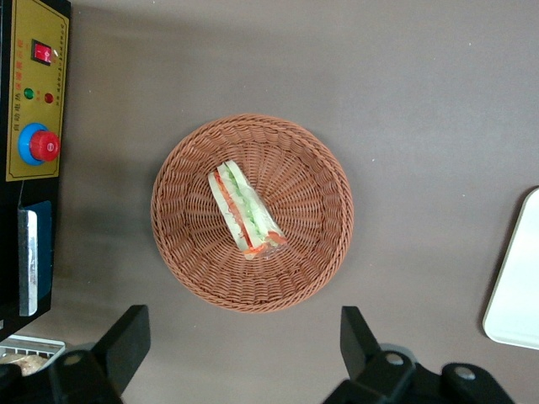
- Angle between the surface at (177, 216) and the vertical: 35 degrees
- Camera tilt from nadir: 11 degrees
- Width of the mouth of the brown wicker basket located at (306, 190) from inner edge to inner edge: 0.275 m
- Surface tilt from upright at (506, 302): 89 degrees
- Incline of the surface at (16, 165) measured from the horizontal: 85 degrees
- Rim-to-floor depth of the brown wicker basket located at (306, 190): 0.046 m
